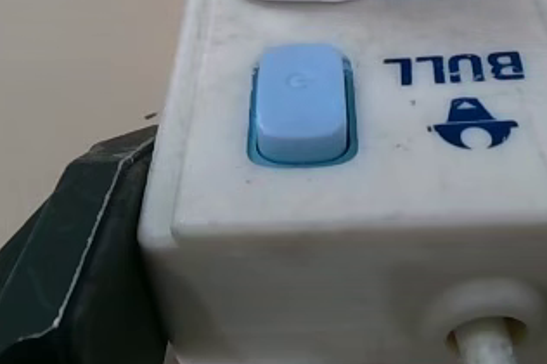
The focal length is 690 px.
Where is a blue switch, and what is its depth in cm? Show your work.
Pixel: (300, 103)
Edges: (253, 104), (348, 104)
Size in the image = 348 - 253 = 95 px
Physical size ≈ 1.1 cm
Distance = focal length * physical size / size in the image = 690 * 1.1 / 95 = 8.0 cm
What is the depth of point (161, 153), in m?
0.08
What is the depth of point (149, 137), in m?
0.09
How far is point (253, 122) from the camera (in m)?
0.08
